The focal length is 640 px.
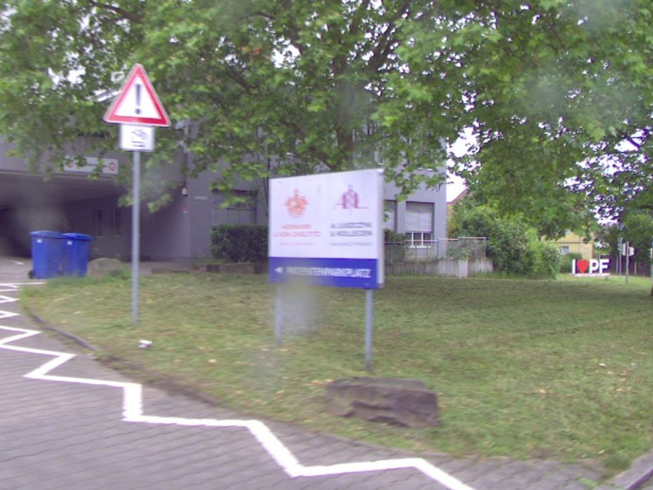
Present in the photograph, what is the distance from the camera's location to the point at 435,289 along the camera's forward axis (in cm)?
1695

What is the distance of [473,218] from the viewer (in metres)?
38.7

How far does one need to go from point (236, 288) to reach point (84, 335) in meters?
5.55

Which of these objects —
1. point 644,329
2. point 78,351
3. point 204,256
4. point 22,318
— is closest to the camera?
point 78,351

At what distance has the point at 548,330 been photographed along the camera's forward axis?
38.6 feet

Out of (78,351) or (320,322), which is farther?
(320,322)

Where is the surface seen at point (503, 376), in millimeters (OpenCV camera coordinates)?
(1880, 1380, 7419)

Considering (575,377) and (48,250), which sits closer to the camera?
(575,377)

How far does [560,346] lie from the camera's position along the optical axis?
32.3 feet

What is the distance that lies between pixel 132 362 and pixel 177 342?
79 centimetres

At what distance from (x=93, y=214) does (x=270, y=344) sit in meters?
25.6

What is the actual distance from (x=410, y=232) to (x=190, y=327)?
2630 centimetres

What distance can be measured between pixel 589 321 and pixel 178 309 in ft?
28.1

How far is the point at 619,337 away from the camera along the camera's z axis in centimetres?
1154

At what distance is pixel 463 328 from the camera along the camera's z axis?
1071 cm

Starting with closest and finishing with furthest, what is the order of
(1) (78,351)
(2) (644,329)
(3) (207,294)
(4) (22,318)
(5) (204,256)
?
(1) (78,351) → (4) (22,318) → (3) (207,294) → (2) (644,329) → (5) (204,256)

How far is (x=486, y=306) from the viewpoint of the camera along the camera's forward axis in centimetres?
1498

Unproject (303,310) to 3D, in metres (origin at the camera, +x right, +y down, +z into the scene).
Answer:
(-0.42, 1.09, 11.20)

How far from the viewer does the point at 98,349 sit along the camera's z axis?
22.6 feet

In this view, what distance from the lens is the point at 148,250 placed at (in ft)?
87.3

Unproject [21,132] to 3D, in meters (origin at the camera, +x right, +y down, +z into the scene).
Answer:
(-6.80, -2.45, 13.52)

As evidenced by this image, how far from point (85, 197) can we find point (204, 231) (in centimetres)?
1010

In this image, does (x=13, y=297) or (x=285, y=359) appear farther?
(x=13, y=297)
